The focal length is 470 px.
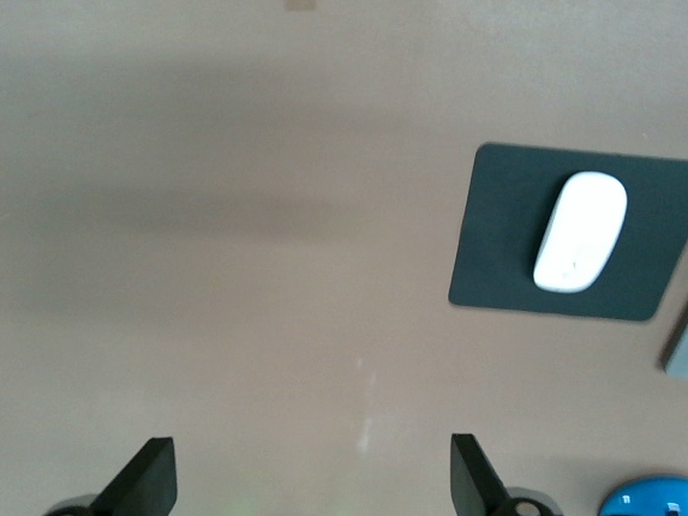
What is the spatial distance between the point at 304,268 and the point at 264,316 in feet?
0.235

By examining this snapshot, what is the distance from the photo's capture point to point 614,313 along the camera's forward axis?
1.520 feet

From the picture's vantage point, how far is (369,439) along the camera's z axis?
0.551 meters

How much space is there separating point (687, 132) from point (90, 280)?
56.7 centimetres

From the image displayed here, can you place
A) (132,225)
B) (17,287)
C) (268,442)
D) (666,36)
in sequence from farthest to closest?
(268,442) > (17,287) > (132,225) > (666,36)

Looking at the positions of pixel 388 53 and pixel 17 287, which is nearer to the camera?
pixel 388 53

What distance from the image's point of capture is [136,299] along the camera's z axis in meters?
0.481

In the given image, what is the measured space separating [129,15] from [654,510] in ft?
2.475

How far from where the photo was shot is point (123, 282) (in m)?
0.474

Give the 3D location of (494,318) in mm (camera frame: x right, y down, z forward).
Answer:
(153, 62, 472)

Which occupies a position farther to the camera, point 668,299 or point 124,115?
point 668,299

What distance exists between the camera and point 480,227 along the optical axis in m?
0.430

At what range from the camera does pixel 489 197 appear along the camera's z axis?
0.418 meters

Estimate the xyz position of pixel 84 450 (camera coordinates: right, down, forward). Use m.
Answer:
(-0.330, 0.246, 0.583)

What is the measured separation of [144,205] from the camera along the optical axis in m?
0.437

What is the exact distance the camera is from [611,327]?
1.541 feet

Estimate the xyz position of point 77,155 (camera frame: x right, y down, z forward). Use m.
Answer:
(-0.240, -0.092, 0.419)

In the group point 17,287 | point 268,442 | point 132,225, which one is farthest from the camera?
point 268,442

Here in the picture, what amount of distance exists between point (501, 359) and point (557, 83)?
0.275 m

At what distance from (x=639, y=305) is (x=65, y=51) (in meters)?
0.570

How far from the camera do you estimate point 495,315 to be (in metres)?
0.470

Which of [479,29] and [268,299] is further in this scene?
[268,299]

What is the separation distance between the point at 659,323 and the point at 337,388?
0.341 metres
